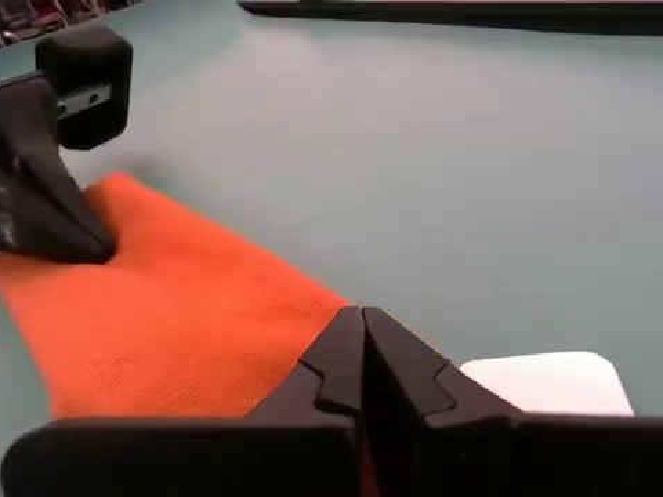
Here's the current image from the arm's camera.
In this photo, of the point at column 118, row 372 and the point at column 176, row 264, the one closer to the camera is the point at column 118, row 372.
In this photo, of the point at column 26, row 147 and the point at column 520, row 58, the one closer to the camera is the point at column 26, row 147.
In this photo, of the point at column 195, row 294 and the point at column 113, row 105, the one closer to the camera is the point at column 195, row 294.
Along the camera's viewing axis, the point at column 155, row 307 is 15.7 cm out.
